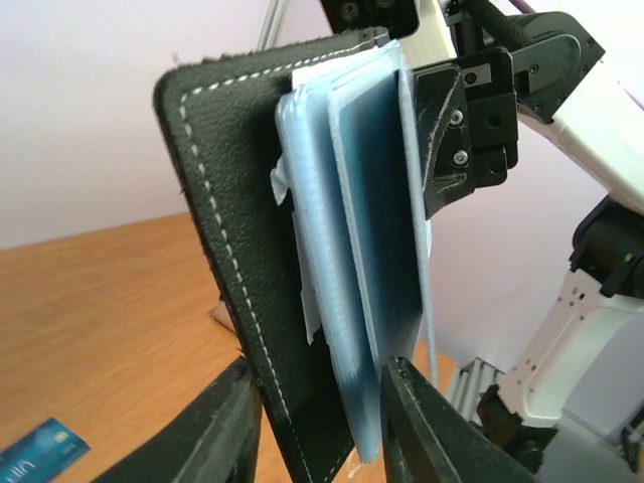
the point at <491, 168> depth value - 21.2 cm
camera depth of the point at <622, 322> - 40.8 cm
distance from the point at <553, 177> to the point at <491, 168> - 59.3 cm
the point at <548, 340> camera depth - 45.2 cm
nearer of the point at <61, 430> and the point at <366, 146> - the point at <366, 146>
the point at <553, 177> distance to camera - 70.1 cm
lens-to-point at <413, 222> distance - 11.7 cm
